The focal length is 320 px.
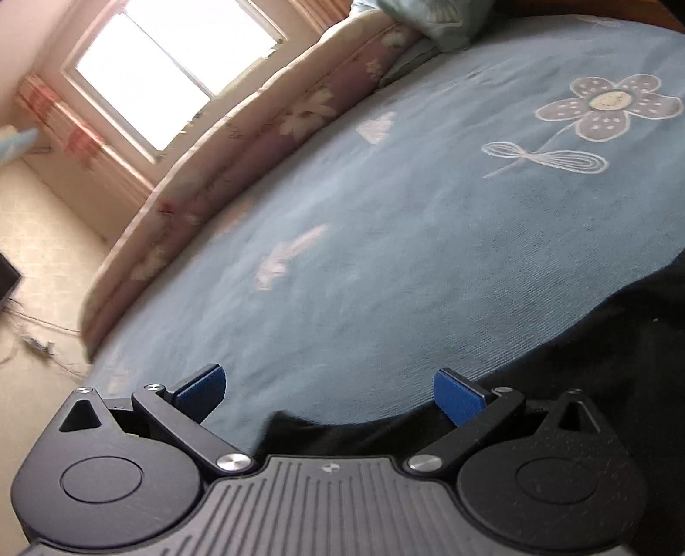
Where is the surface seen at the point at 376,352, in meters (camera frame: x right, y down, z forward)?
(0.021, 0.045, 0.194)

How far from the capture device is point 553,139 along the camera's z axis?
209 mm

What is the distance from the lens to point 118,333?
0.881 m

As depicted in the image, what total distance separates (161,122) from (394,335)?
8.939 feet

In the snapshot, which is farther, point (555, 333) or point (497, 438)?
point (555, 333)

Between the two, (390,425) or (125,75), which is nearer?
(390,425)

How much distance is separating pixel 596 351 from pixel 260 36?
2.631m

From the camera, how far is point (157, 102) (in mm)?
1986

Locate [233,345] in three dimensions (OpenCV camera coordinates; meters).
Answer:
(-0.114, 0.070, 0.322)

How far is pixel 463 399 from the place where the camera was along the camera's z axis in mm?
97

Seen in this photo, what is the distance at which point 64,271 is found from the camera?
66.08 inches

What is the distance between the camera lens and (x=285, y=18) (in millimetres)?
1711

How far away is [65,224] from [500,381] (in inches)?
112.62

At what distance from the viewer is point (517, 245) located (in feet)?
0.574

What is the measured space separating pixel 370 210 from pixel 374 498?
28.9 cm

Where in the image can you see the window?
(167, 68)

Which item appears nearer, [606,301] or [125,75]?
[606,301]

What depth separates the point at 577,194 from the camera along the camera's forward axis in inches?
6.47
